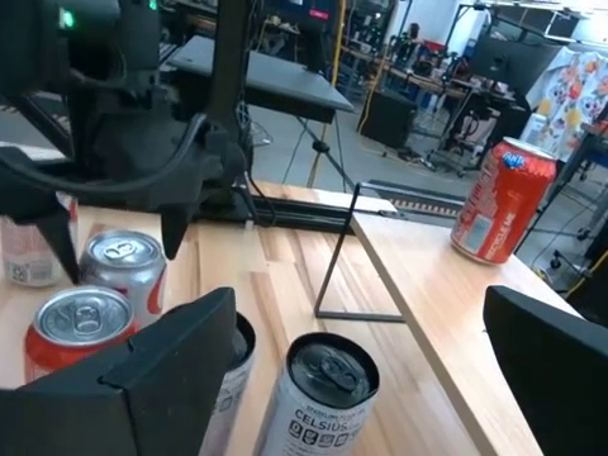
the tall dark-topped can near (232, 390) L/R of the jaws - Left.
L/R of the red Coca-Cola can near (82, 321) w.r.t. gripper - Left.
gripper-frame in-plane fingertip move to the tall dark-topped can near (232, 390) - Left: 6.1 centimetres; down: 10.2 centimetres.
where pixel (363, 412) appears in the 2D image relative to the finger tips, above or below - Below.
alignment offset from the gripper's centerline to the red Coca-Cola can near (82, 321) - Left: 16.2 centimetres; down: 8.6 centimetres.
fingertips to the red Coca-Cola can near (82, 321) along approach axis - 12.1 centimetres.
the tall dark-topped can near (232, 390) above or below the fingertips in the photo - Below.
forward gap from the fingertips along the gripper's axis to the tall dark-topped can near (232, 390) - 8.0 centimetres.
